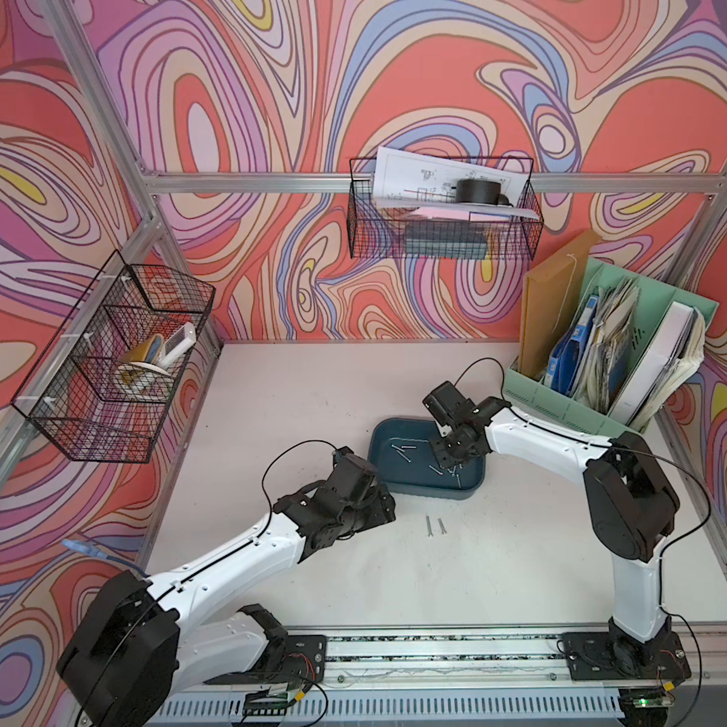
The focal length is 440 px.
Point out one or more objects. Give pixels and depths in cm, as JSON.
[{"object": "teal plastic storage tray", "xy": [399, 452], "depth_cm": 100.4}, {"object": "blue folder", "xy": [563, 364], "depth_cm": 100.8}, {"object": "green file organizer box", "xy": [629, 346], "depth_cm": 101.6}, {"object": "stack of papers in organizer", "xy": [600, 380], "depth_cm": 95.6}, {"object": "brown cardboard folder", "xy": [552, 295], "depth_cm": 98.1}, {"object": "aluminium base rail", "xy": [507, 677], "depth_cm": 74.0}]
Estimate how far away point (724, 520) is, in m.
0.951
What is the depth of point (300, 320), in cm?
121.4
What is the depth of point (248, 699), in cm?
72.2
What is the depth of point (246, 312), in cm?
118.7
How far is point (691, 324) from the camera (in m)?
0.890
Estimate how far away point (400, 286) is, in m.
1.144
